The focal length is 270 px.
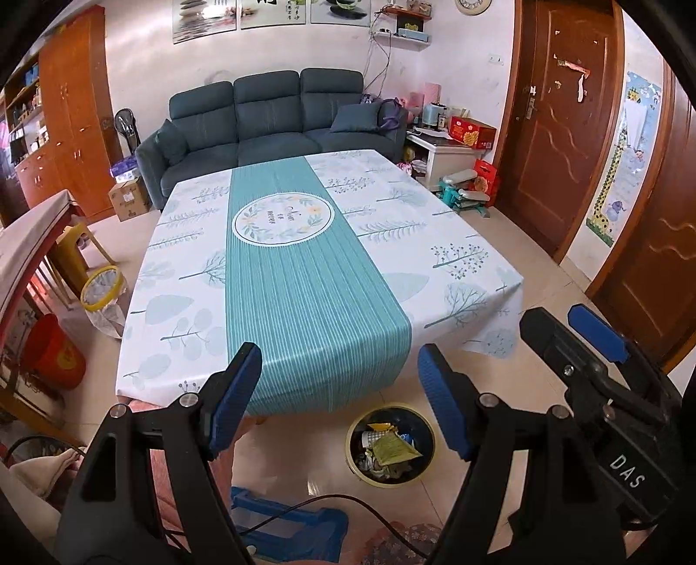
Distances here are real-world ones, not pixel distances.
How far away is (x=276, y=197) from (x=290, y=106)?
2.00 m

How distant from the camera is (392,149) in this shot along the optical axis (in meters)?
2.00

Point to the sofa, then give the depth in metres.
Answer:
(270,122), 2.059 metres

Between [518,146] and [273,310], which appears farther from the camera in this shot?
[518,146]

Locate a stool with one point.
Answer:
[72, 252]

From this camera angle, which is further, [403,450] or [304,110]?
[304,110]

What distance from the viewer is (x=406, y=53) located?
2134 mm

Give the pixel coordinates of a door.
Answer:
(553, 131)

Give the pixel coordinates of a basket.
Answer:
(102, 296)

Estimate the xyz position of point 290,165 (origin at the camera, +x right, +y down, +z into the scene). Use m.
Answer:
(-0.155, -0.330, 0.751)

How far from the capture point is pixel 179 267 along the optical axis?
41.9 cm

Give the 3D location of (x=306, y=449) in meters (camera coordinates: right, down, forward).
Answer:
(-0.118, 0.592, 0.763)

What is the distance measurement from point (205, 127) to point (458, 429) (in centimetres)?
256.0

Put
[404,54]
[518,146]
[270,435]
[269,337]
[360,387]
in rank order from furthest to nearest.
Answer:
[404,54]
[518,146]
[270,435]
[360,387]
[269,337]

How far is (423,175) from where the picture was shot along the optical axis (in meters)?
2.10

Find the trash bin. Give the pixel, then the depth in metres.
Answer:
(392, 443), 0.650 metres

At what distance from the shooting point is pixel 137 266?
4.744ft

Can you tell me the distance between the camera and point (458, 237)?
49.3 cm

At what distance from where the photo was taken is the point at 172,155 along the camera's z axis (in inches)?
65.15

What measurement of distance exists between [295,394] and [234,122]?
7.923ft

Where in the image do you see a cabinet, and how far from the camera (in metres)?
(444, 159), 1.881 metres

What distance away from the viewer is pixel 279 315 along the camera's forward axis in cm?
35.2

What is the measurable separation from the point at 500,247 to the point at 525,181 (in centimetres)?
85.8
